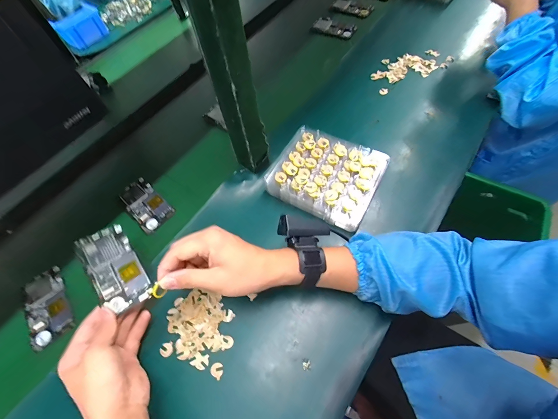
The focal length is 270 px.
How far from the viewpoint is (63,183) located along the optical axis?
0.566m

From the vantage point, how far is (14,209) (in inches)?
20.96

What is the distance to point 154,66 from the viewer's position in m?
0.790

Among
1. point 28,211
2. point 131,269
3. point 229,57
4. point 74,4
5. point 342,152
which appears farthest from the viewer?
point 74,4

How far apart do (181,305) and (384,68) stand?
67.9cm

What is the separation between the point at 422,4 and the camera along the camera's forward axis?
0.798 metres

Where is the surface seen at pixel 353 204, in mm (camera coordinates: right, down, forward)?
(118, -8, 435)

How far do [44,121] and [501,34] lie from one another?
0.892 meters

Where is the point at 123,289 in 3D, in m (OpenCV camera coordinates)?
(-0.216, 0.111, 0.380)

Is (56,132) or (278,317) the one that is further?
(56,132)

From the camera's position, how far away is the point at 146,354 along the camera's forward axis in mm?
389

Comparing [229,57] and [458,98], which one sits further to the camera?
[458,98]

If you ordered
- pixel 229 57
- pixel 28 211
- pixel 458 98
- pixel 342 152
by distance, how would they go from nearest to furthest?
pixel 229 57
pixel 342 152
pixel 28 211
pixel 458 98

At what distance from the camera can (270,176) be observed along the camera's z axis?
18.91 inches

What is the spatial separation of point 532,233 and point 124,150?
38.75 inches

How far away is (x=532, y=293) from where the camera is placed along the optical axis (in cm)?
26.6

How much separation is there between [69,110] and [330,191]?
0.517 m

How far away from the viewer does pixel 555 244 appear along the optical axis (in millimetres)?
271

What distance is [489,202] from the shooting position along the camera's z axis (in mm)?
676

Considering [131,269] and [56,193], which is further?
[56,193]

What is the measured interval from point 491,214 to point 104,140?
0.946m

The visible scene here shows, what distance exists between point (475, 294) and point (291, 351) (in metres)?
0.240

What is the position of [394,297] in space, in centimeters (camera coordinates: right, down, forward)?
(14.8, 11.3, 35.0)
